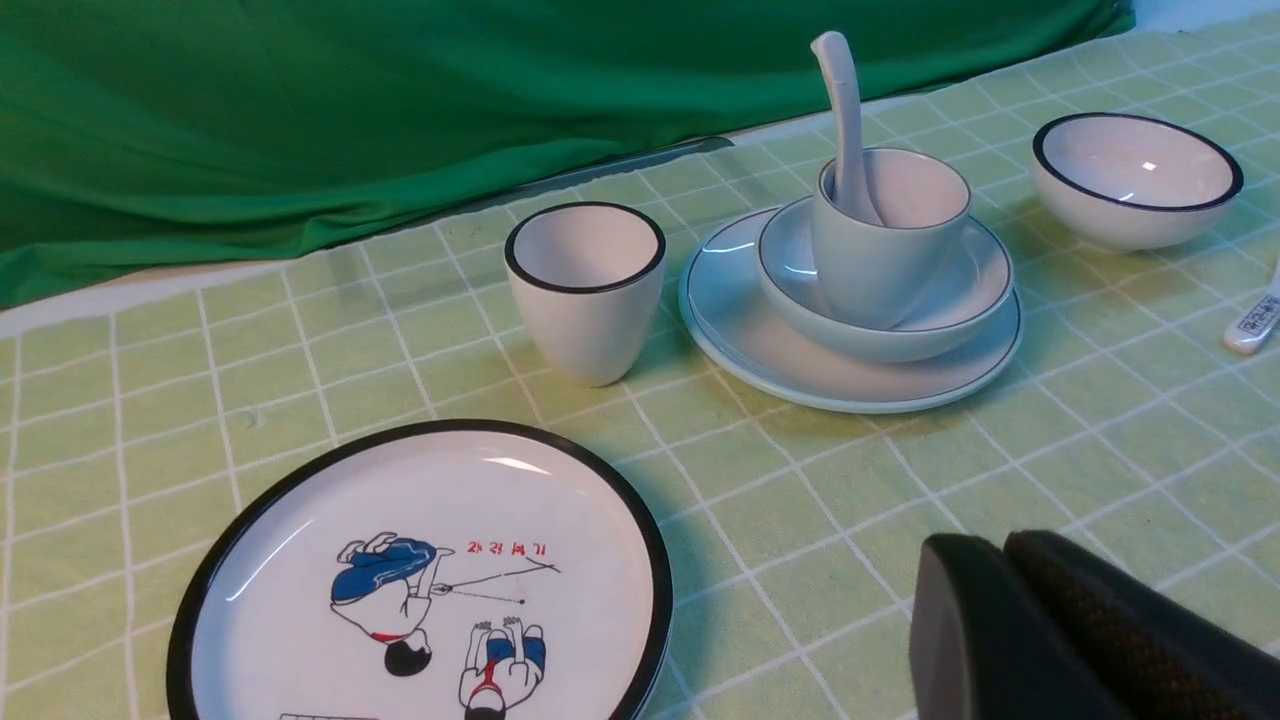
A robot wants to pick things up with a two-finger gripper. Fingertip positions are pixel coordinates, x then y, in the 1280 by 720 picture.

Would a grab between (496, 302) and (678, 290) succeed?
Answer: Yes

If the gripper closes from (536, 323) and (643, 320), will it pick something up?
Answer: No

